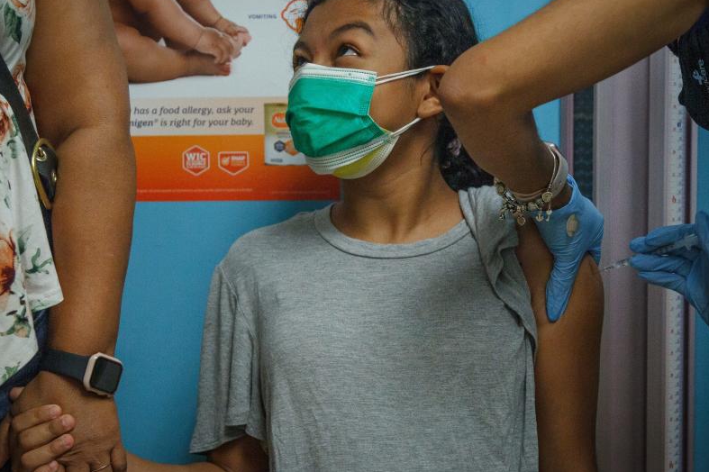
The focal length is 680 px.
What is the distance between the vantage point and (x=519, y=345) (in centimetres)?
121

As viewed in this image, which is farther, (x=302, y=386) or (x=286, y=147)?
(x=286, y=147)

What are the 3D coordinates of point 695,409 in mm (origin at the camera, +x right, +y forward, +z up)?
(760, 1519, -386)

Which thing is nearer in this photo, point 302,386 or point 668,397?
point 302,386

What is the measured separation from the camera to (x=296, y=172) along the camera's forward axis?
1566 millimetres

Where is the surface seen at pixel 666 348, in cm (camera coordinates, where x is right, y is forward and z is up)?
(67, 146, -24)

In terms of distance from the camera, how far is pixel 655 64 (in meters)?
1.47

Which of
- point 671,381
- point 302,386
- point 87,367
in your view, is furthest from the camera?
point 671,381

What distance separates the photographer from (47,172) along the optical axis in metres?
0.88

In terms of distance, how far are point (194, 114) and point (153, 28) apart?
0.21 metres

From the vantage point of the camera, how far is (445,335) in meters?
1.22

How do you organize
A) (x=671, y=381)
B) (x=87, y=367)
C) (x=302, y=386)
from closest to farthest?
(x=87, y=367) → (x=302, y=386) → (x=671, y=381)

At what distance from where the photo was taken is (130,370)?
1574mm

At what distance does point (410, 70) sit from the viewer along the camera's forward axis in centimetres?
126

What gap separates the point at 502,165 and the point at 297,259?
20.9 inches

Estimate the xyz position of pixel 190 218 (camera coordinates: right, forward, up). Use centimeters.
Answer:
(-38, 157, 4)

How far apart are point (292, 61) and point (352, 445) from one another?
79 centimetres

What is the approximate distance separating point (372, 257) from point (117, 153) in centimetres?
51

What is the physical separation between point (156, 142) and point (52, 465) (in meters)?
0.86

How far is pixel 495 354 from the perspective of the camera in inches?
47.4

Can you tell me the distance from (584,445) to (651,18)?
0.80m

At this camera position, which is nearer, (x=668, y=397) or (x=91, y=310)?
(x=91, y=310)

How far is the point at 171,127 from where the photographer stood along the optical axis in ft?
5.11
